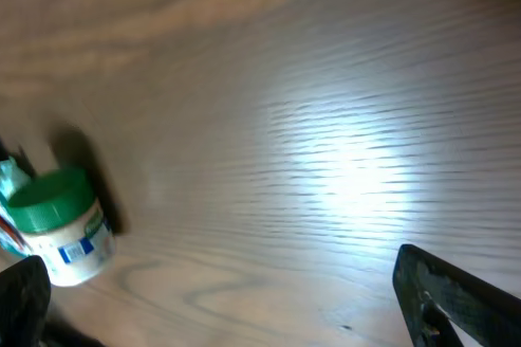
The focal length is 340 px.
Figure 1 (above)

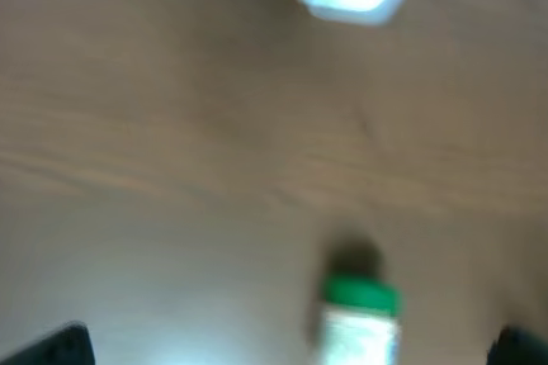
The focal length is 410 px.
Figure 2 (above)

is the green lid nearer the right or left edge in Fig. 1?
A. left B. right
A
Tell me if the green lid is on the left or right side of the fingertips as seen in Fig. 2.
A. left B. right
B
